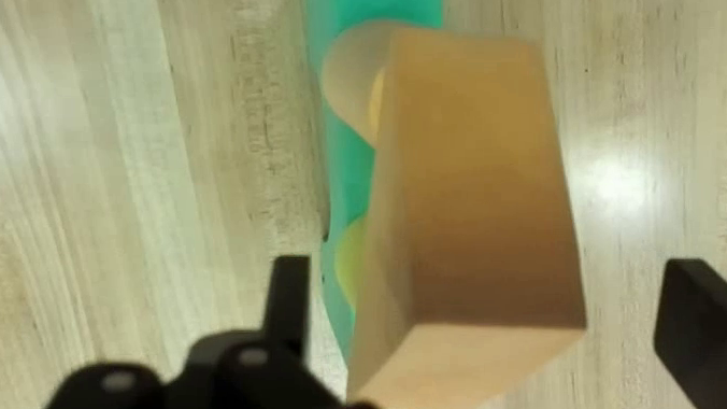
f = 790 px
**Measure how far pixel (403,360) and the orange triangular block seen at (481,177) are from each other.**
Around 4.2 cm

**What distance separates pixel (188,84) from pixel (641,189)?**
Around 22.3 cm

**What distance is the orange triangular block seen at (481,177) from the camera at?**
Around 16.7 cm

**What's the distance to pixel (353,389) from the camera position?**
Around 20.2 cm

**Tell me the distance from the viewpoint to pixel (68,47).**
Around 31.9 cm

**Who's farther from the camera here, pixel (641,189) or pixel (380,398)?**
Pixel (641,189)

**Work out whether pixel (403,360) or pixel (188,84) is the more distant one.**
Pixel (188,84)

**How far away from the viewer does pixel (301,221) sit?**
Around 36.0 cm

